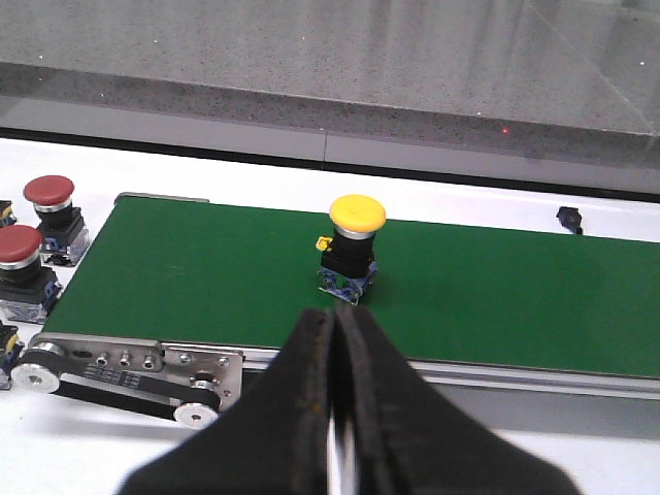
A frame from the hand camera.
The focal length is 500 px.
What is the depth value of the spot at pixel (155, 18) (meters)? roughly 0.715 m
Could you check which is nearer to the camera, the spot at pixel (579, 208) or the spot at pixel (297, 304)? the spot at pixel (297, 304)
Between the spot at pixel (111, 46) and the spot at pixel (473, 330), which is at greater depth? the spot at pixel (111, 46)
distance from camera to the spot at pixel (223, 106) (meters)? roughly 0.577 m
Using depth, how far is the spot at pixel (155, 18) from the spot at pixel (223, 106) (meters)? roughly 0.242 m
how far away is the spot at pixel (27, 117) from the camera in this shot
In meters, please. roughly 0.605 m
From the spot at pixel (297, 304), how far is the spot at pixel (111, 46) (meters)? roughly 0.444 m
